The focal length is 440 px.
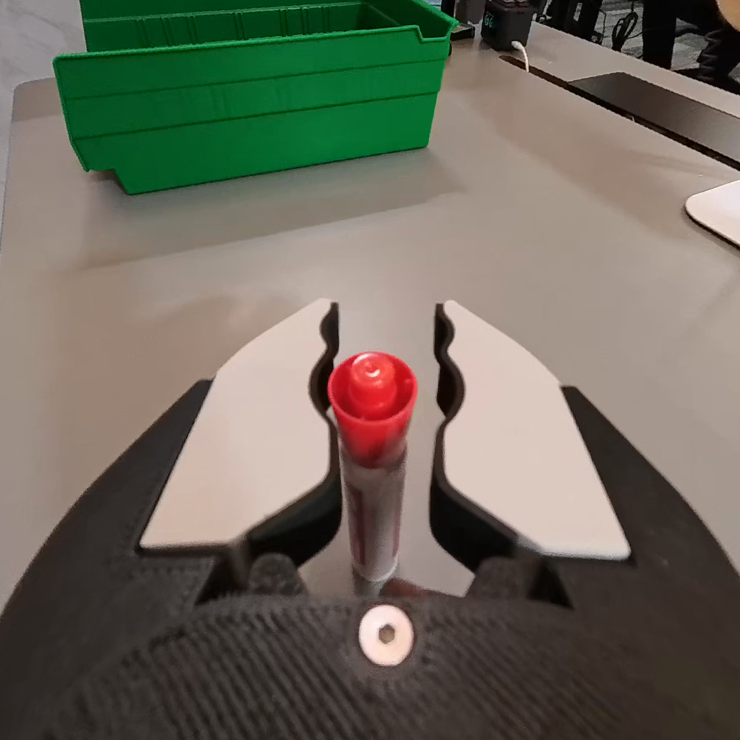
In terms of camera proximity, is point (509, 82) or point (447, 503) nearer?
point (447, 503)

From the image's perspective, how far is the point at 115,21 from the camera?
1.308 ft

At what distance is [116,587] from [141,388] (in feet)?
0.638

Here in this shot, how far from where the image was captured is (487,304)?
0.271 metres

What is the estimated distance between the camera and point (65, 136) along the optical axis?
416mm

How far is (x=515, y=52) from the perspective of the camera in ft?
1.900

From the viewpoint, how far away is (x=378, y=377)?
0.087m

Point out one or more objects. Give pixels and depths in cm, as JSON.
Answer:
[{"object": "red-capped marker", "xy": [371, 436], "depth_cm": 9.1}, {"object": "grey table", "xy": [517, 259], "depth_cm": 29.7}, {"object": "green bin", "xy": [256, 83], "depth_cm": 30.6}]

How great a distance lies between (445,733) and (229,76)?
1.200ft

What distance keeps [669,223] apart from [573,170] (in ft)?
0.320

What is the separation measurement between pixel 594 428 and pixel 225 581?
0.225ft

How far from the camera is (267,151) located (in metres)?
0.354

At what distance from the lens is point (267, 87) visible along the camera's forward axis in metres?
0.311

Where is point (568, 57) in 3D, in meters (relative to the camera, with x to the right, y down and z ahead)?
(0.281, -0.442, 0.569)

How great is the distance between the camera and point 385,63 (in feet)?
1.059

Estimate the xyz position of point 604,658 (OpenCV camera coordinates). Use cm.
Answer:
(2.6, 3.2, 5.1)
